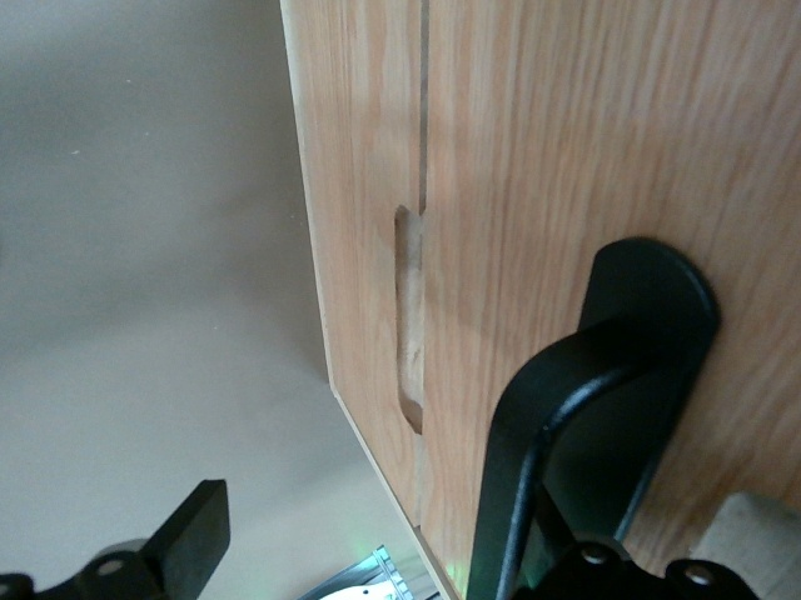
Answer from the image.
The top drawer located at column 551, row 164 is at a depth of five inches.
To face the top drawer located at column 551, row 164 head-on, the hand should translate two inches right and four inches up.
